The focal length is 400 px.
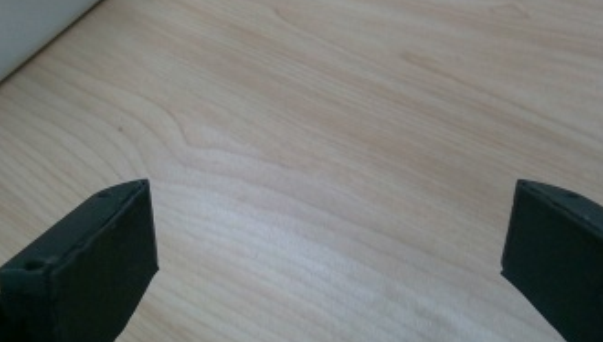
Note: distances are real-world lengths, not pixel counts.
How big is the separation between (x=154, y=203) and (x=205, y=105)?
0.064m

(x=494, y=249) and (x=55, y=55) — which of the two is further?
(x=55, y=55)

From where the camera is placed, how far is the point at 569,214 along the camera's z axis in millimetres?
75

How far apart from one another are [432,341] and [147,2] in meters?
0.279

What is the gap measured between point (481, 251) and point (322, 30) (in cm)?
15.6

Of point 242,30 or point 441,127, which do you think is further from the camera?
point 242,30

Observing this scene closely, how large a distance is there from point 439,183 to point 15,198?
8.55 inches

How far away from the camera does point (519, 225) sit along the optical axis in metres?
0.088

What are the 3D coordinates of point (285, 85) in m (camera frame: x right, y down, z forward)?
(-0.009, -0.048, 0.223)

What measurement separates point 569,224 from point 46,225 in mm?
217

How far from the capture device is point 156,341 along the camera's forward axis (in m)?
0.161

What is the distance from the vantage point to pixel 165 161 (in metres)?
0.207

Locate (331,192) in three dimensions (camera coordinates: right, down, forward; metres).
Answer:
(0.014, 0.010, 0.185)

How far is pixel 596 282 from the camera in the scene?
70mm

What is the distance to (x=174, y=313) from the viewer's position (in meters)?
0.166

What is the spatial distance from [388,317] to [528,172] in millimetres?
91

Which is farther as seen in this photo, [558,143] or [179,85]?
[179,85]

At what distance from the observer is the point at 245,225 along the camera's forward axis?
0.597 feet

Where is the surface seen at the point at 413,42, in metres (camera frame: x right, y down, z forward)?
(0.064, -0.073, 0.226)

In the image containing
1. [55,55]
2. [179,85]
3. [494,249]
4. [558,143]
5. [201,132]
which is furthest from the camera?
[55,55]

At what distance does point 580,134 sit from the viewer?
0.184m

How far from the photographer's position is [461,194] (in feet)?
0.577

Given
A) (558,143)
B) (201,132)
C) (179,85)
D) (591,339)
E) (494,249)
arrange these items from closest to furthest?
(591,339) → (494,249) → (558,143) → (201,132) → (179,85)
